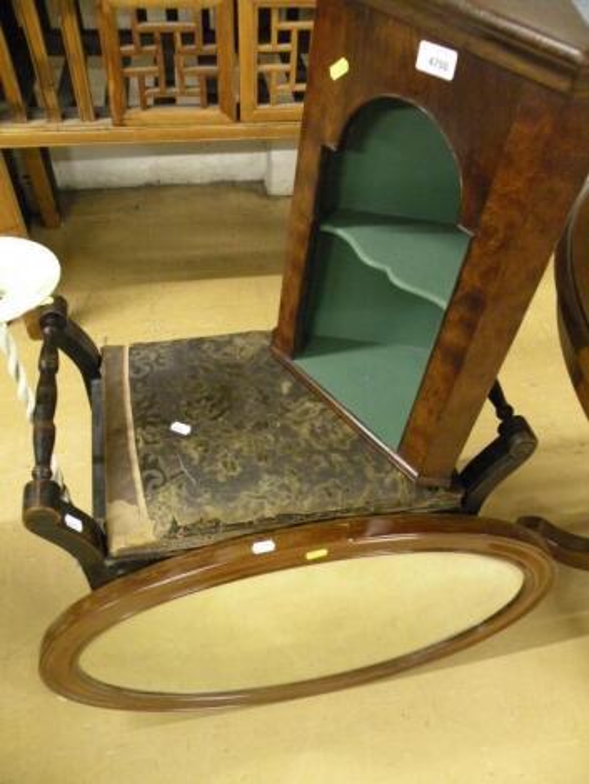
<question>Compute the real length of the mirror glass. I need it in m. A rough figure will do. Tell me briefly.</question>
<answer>Tip to tip, the mirror glass measures about 0.7 metres.</answer>
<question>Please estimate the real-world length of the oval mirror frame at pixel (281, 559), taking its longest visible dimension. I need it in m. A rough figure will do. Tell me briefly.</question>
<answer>The longest side of the oval mirror frame at pixel (281, 559) is approximately 0.7 metres.</answer>
